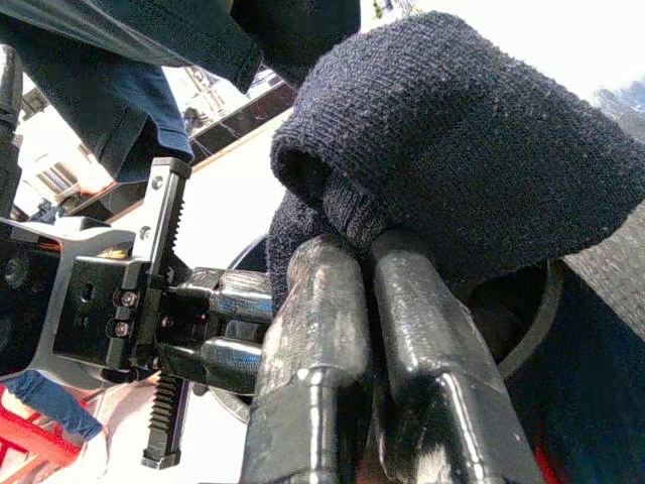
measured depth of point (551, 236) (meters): 0.093
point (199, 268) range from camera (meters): 0.157
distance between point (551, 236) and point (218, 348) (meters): 0.101
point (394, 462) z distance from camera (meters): 0.063
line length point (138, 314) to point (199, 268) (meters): 0.028
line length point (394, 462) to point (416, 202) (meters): 0.050
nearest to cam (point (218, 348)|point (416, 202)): point (416, 202)
